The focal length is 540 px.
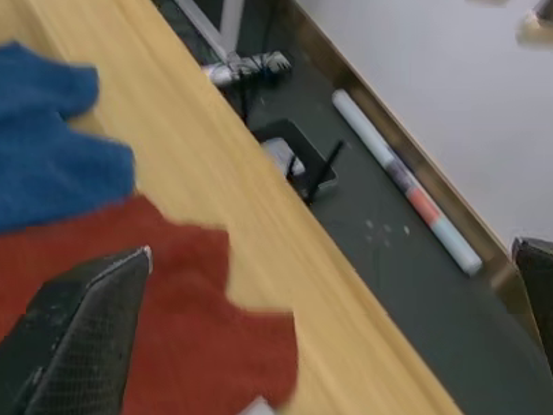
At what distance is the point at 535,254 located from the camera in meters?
0.10

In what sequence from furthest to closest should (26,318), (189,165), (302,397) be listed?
(189,165) → (302,397) → (26,318)

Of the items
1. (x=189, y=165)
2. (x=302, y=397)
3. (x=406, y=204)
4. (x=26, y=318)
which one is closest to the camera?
(x=26, y=318)

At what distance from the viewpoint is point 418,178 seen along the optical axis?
1294mm

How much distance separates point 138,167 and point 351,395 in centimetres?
20.8

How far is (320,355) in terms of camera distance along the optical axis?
302 millimetres

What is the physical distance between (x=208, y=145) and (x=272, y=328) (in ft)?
0.51

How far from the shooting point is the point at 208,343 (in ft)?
1.01

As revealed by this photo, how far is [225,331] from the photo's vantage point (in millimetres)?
315

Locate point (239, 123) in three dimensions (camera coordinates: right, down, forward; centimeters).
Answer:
(-2.9, -6.8, 43.0)

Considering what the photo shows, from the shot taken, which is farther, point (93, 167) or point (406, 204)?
point (406, 204)

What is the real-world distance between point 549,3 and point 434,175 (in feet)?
3.41

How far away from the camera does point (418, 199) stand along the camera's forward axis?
123.3cm

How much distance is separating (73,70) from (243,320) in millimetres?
250

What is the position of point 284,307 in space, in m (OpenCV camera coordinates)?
(0.005, 0.060, 0.322)

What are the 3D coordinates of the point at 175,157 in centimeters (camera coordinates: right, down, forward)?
(-7.3, -3.6, 39.0)

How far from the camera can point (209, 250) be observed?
338 millimetres

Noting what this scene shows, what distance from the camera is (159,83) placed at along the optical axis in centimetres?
44.1

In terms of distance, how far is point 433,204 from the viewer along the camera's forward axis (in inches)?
48.19

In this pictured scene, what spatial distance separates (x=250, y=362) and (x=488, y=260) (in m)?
1.00

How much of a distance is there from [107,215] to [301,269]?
131mm

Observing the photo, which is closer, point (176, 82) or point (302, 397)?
point (302, 397)
